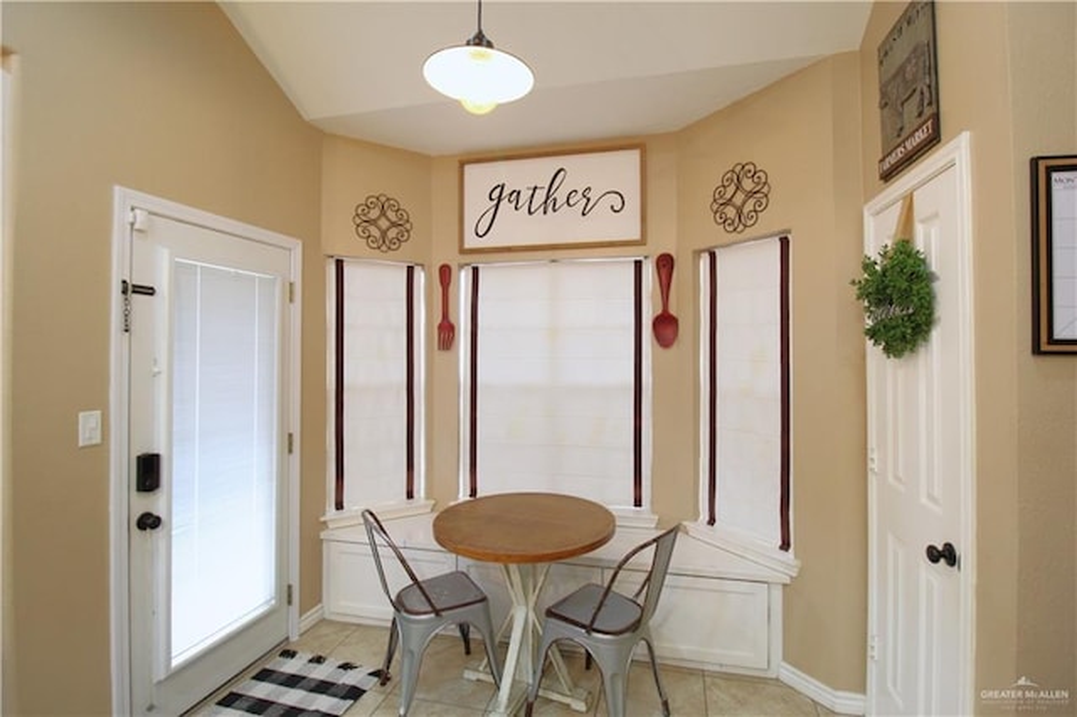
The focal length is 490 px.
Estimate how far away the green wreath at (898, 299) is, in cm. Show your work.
Opposite edges: (896, 240), (896, 359)
Real size ≈ 38.8 cm
Size in the image = 359 - 240 = 119 px
Depth = focal length * real size / size in the image = 490 * 38.8 / 119 = 159.8 cm
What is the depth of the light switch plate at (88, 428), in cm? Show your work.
Opposite edges: (90, 410), (89, 446)
Real size ≈ 12.6 cm
Size in the image = sqrt((90 - 89)^2 + (446 - 410)^2) = 36 px
Depth = focal length * real size / size in the image = 490 * 12.6 / 36 = 171.5 cm
